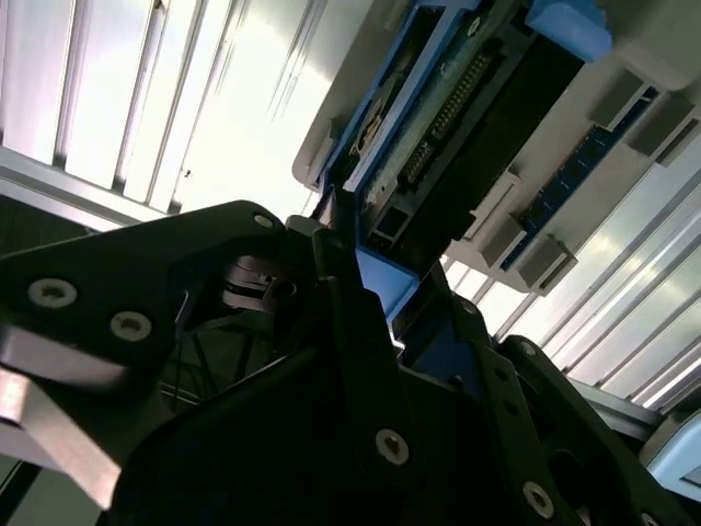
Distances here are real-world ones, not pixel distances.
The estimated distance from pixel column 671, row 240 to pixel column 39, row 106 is 17.8 inches.
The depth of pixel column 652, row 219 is 12.4 inches.
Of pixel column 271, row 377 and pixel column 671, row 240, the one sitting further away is pixel column 671, row 240.
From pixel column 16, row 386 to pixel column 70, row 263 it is 0.8 inches.
